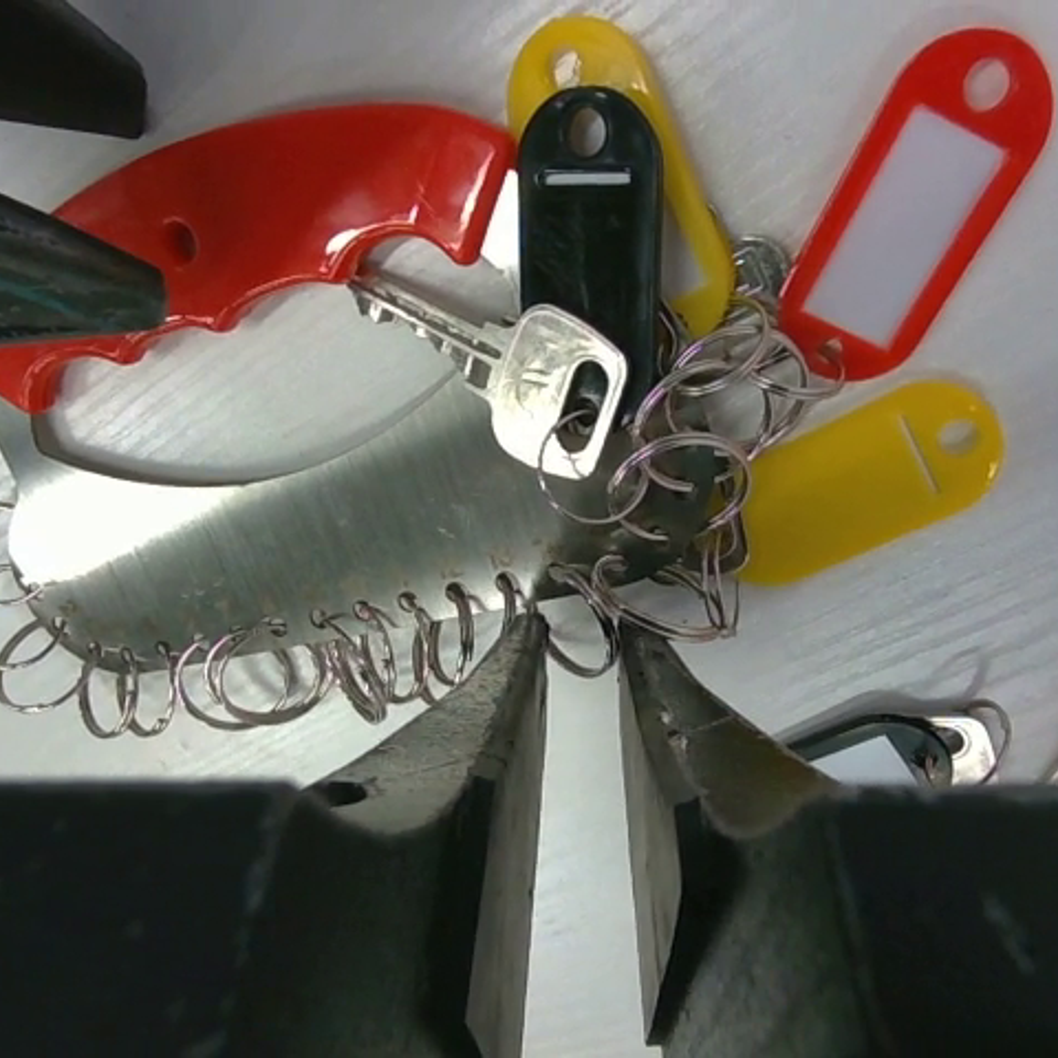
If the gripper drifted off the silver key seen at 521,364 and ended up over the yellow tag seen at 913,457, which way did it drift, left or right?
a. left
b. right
b.
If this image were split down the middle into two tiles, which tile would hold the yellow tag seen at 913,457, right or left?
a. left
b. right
b.
